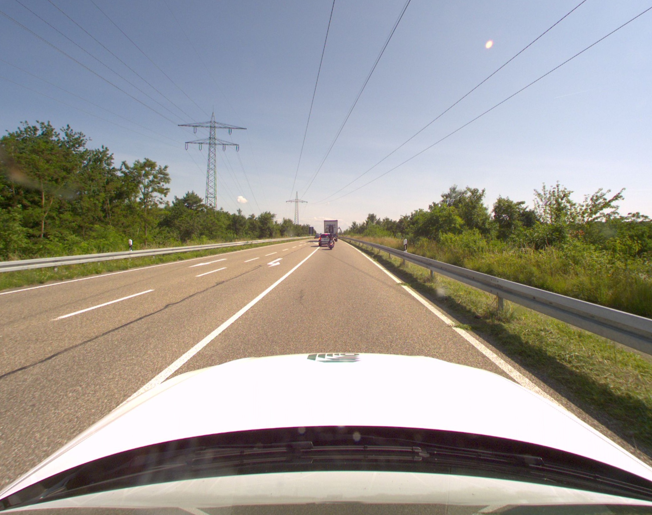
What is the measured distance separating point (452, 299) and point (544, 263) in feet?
19.1

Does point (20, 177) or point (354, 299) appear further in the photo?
point (20, 177)

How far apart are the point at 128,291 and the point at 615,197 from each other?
26342 millimetres

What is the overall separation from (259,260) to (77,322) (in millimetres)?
12931

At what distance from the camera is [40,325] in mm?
5555

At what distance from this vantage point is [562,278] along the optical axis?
8.87m

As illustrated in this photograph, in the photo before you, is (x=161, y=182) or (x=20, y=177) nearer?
(x=20, y=177)

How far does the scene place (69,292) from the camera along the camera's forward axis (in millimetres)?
8912

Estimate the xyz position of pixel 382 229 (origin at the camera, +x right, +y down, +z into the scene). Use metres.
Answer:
(12.72, -6.36, 70.72)

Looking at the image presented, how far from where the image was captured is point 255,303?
7132mm

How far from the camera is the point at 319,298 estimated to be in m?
7.48

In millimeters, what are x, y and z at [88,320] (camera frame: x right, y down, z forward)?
(-4261, 1095, 5881)

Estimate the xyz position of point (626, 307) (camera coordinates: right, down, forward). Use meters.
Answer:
(6.37, 1.04, 6.79)

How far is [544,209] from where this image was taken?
21289 mm

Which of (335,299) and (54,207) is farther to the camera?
(54,207)

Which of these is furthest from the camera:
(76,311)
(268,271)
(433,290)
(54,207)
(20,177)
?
(54,207)

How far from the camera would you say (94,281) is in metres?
10.9

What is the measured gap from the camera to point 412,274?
35.5ft

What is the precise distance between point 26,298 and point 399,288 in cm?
944

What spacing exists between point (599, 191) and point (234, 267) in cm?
2111

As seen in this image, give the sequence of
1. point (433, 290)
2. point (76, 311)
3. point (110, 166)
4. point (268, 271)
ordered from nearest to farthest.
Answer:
point (76, 311), point (433, 290), point (268, 271), point (110, 166)

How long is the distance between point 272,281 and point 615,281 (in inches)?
346

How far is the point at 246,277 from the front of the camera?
11.4 m
